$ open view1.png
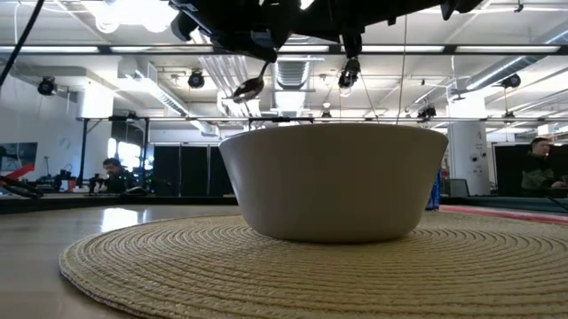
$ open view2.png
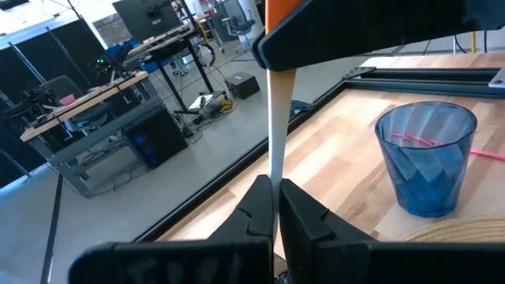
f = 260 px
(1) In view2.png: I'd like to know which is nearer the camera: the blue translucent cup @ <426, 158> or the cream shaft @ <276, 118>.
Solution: The cream shaft.
